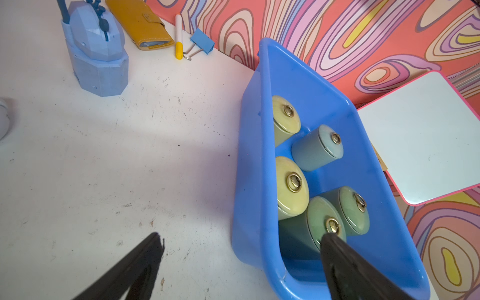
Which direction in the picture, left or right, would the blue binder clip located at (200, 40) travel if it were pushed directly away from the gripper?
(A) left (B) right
A
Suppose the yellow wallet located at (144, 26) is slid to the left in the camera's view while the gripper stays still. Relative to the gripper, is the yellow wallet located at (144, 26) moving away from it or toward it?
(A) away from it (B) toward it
A
